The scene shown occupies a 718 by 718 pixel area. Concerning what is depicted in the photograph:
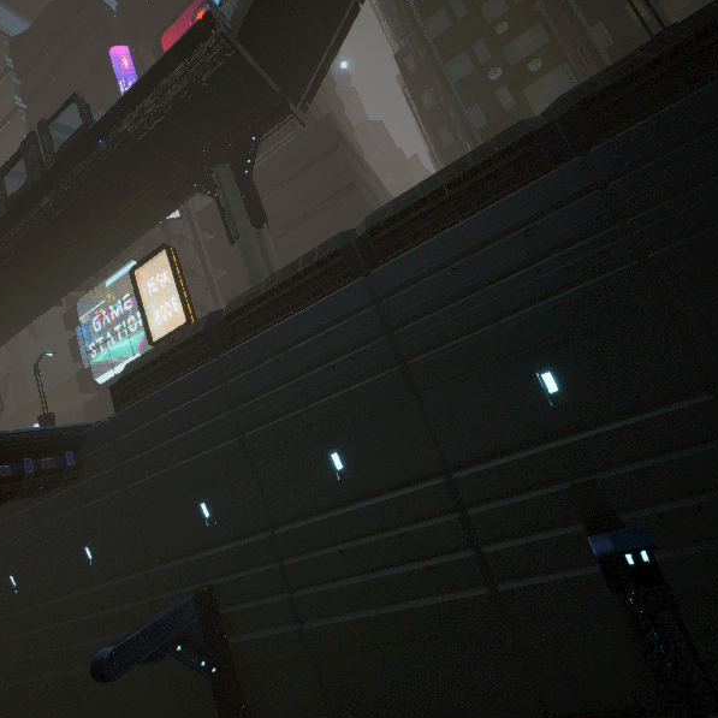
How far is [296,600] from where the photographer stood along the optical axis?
11.6 m

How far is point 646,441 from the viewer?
8.20 m

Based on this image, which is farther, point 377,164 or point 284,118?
point 377,164

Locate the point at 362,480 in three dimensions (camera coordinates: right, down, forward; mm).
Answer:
(111, 3505, 11072)

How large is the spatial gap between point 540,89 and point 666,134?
49.9 feet

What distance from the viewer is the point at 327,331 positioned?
37.7 ft

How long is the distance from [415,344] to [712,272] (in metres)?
6.56

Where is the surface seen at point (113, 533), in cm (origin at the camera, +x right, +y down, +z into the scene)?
(-966, 687, 1526)

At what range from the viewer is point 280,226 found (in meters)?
26.8

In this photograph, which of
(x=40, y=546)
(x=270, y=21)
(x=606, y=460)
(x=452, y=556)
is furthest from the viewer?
(x=40, y=546)

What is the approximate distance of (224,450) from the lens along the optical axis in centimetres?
1291

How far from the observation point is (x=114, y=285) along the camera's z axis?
31.5 m

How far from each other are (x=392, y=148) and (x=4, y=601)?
78.8 meters

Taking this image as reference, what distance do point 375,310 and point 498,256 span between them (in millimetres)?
3494

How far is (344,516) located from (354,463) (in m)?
1.51

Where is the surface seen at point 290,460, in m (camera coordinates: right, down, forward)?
(-2.15, 3.17, 12.09)

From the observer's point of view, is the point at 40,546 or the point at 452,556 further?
the point at 40,546

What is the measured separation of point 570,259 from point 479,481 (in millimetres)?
5782

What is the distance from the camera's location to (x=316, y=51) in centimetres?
1782

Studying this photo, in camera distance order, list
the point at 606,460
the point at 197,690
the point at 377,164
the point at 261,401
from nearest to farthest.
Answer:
the point at 606,460, the point at 261,401, the point at 197,690, the point at 377,164

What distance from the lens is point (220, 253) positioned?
90.2ft

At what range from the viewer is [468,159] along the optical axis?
10.8 meters

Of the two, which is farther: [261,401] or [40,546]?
[40,546]
